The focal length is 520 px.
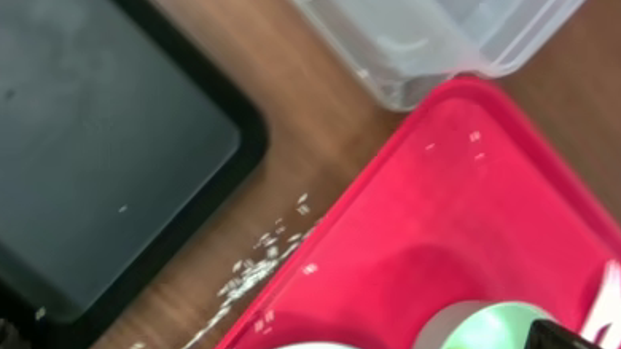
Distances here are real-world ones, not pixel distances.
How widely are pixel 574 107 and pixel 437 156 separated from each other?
137 millimetres

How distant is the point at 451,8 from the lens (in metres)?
0.386

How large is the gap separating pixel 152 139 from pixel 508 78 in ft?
0.907

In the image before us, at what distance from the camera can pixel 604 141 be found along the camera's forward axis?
44.8 cm

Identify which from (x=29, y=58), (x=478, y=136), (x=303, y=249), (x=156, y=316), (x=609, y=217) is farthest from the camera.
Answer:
(x=609, y=217)

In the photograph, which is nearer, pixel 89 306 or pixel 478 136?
pixel 89 306

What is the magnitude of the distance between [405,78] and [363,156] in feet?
0.209

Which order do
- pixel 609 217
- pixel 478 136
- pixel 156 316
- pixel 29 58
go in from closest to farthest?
pixel 29 58, pixel 156 316, pixel 478 136, pixel 609 217

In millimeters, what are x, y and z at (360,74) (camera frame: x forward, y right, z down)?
(368, 35, -71)

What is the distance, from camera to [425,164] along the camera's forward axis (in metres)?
0.388

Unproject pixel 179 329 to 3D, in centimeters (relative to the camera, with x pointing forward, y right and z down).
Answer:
(33.3, -8.6, 10.1)

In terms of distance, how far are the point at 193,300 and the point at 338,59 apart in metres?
0.191

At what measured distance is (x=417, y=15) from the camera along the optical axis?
0.277 meters

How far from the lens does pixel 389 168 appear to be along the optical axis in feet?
1.239

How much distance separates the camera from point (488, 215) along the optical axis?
40.8 cm

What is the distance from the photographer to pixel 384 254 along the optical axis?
0.380 metres

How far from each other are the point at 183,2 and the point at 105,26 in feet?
0.170

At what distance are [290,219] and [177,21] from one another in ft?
0.494

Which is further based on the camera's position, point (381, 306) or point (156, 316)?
point (381, 306)

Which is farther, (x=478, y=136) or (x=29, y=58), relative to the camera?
(x=478, y=136)

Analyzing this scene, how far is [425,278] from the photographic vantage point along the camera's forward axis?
392mm

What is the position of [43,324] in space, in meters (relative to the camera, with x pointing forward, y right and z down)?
(0.303, -0.161, 0.091)

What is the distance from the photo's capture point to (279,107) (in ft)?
1.150
